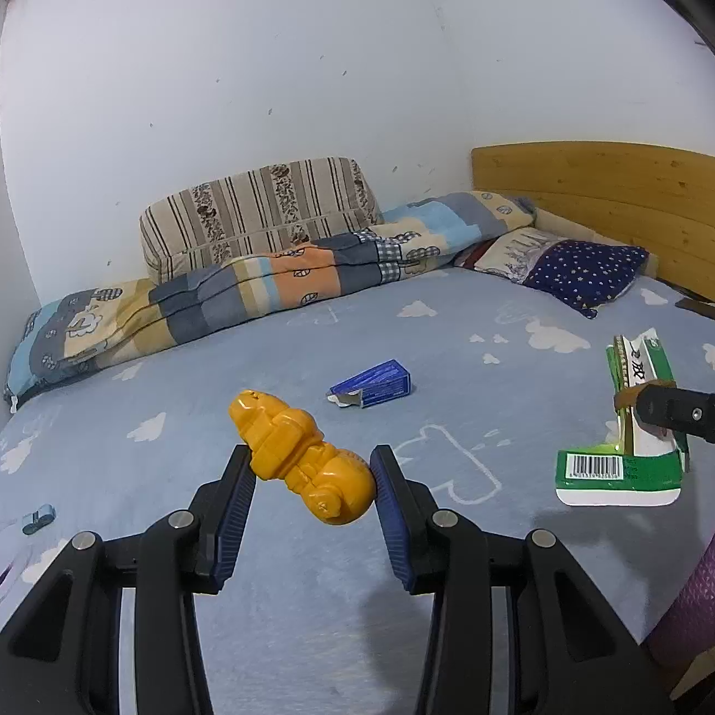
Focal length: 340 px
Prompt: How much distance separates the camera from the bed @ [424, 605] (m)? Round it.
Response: 0.20 m.

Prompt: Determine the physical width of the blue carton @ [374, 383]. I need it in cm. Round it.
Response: 5 cm.

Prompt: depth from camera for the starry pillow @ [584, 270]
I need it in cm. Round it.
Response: 57 cm.

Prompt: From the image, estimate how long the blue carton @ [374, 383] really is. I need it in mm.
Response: 117 mm.

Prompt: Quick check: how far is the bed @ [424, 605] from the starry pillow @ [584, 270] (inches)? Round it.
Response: 30 in.

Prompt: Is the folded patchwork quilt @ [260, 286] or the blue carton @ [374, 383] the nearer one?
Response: The blue carton.

